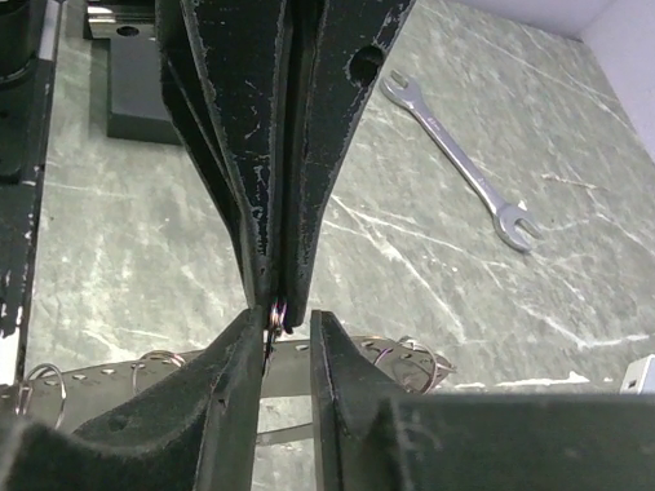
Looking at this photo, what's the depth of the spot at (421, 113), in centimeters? Around 57.0 cm.
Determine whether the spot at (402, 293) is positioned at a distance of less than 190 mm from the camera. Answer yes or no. no
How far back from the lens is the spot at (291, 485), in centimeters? Depth: 33.0 cm.
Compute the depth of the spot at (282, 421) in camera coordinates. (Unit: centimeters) It's about 34.6 cm away.
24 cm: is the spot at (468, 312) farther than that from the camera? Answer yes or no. yes
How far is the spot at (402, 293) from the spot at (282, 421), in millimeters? Straight line: 148 mm.
